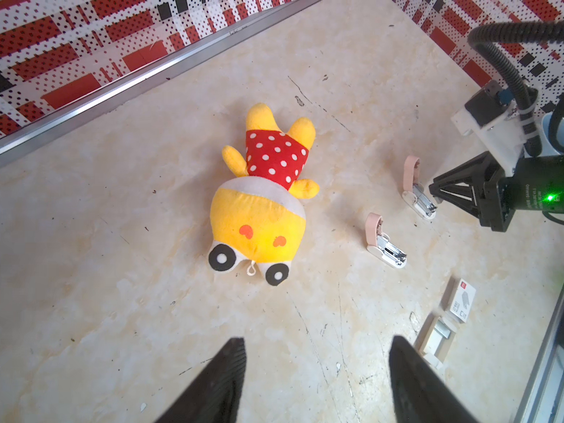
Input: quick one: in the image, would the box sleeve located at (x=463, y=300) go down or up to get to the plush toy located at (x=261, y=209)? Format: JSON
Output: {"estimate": "up"}
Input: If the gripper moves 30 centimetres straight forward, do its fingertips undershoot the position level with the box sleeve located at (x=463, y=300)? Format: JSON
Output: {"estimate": false}
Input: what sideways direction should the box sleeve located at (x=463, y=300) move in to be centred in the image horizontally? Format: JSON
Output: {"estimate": "left"}
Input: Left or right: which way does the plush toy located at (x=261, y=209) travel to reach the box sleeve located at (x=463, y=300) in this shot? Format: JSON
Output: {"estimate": "right"}
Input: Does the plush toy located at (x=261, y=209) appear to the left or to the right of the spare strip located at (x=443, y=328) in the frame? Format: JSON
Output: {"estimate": "left"}
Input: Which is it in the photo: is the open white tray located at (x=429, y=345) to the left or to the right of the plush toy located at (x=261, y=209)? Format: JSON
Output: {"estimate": "right"}
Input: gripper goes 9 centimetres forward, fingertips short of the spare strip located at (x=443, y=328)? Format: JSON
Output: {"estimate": true}
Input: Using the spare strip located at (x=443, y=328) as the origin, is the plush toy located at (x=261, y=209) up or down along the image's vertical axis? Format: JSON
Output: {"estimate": "up"}
